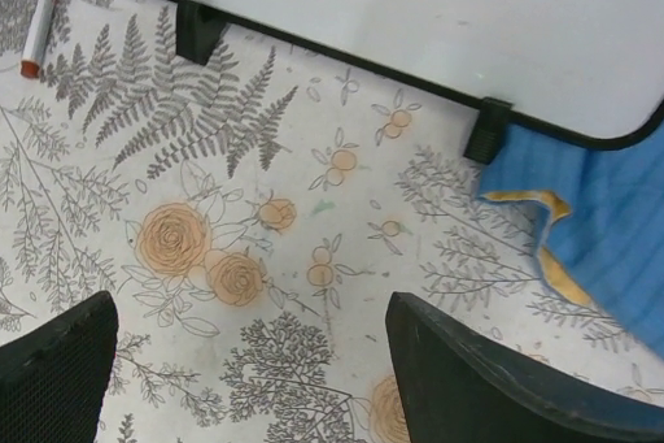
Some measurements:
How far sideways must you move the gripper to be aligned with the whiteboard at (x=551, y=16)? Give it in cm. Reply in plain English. Around 11.7 centimeters to the right.
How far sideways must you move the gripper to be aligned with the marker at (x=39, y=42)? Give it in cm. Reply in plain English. Around 12.9 centimeters to the left.
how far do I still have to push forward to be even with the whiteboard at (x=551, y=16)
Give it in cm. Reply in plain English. Approximately 12.6 centimeters.
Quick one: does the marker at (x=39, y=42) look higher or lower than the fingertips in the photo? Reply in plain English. In the photo, the marker at (x=39, y=42) appears higher than the fingertips.
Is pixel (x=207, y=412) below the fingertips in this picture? Yep.
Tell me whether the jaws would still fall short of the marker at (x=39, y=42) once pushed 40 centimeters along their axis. nope
